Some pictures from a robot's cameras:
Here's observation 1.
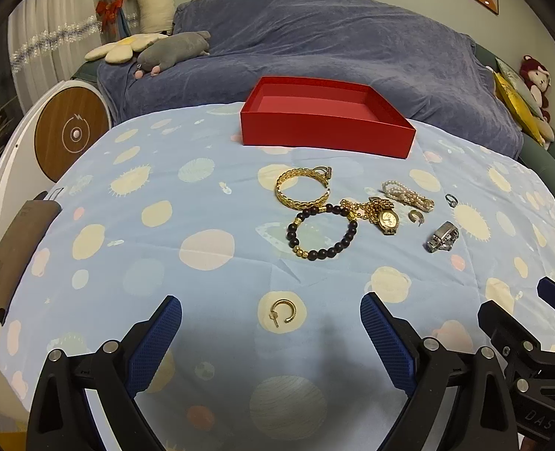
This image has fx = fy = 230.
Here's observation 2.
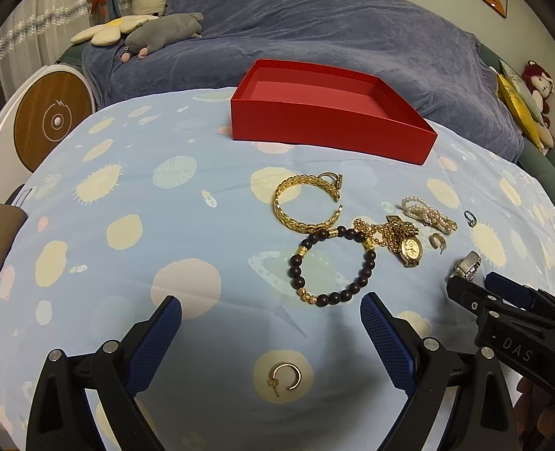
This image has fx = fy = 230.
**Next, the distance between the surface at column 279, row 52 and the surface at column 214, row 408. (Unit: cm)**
93.0 cm.

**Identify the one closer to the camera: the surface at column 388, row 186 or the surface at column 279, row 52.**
The surface at column 388, row 186.

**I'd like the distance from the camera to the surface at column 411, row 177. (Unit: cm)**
22.9 cm.

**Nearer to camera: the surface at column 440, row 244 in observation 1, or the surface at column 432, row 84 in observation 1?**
The surface at column 440, row 244 in observation 1.

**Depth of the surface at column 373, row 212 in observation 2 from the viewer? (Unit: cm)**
19.0 cm.

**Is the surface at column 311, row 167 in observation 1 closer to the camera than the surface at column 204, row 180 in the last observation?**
No.

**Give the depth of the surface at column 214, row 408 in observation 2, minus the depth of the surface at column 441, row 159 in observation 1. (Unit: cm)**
-20.9 cm.

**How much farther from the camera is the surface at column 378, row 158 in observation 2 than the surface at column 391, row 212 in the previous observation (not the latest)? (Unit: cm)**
3.8 cm.

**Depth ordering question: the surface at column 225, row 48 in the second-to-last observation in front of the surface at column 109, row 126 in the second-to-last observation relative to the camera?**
No.

